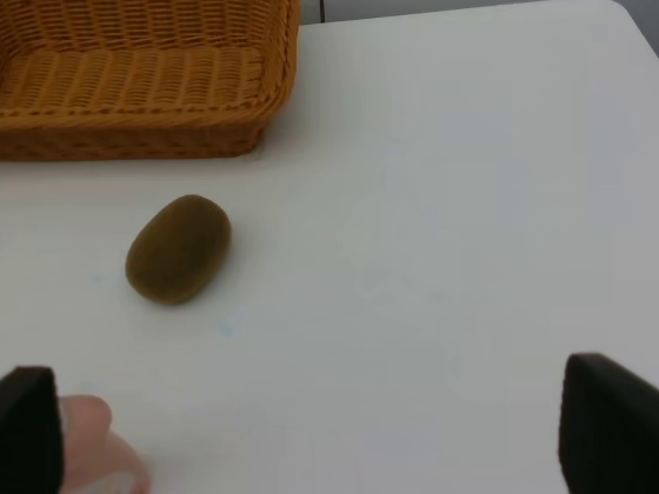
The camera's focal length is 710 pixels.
Please say distance from gripper finger tip until the pink bottle seen at column 100, row 452. No need to be exact.
Answer:
About 26 cm.
How close are the fingertips to the kiwi seen at column 179, row 251, distance-wise? No need to be exact.
Answer:
I'd put it at 34 cm.
